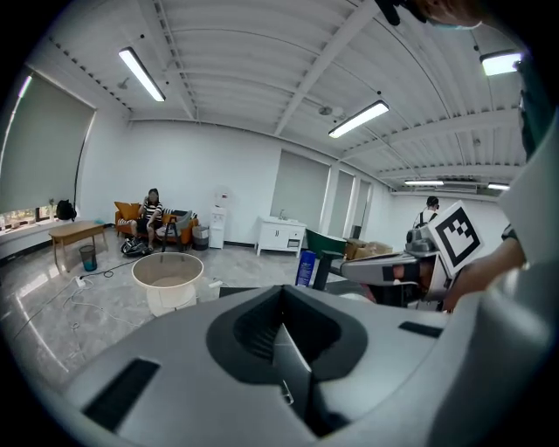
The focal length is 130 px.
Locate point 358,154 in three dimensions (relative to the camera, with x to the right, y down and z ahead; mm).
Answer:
(1878, -1647, 2669)

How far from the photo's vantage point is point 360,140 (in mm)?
2371

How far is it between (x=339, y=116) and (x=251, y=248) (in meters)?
3.192

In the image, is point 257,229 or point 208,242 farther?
point 257,229

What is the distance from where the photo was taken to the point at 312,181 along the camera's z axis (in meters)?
3.361

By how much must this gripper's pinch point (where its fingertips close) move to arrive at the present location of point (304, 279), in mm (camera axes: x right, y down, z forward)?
(84, 161, 356)

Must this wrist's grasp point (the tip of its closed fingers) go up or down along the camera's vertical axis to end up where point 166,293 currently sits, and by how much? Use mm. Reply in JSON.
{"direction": "down", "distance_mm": 430}

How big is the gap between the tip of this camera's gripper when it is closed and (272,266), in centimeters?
228.1

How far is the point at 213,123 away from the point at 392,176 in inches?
196.04

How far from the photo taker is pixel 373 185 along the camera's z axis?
3.891 m

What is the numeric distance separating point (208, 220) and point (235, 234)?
0.681 meters

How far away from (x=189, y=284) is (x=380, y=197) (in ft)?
18.365

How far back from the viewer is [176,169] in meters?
2.307

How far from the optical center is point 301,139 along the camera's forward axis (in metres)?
2.783

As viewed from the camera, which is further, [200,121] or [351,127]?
[200,121]

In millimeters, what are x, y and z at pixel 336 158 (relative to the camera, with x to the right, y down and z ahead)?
(1516, -1724, 3158)

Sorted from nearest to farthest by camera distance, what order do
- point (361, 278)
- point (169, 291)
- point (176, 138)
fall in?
point (361, 278)
point (169, 291)
point (176, 138)

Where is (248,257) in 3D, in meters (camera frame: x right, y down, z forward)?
(-0.601, 0.676, 2.439)

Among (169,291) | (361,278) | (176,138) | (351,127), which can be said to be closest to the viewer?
(361,278)

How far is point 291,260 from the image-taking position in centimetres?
269.6

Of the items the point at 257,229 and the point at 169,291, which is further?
the point at 257,229

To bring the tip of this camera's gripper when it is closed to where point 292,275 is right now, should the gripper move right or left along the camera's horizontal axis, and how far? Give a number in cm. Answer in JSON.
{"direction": "right", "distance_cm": 19.4}

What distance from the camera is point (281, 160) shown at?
3011mm

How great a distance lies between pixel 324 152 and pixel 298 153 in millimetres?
668

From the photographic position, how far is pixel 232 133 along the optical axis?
2.532 m

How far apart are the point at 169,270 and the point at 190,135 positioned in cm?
281.2

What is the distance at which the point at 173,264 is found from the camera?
44.18 inches
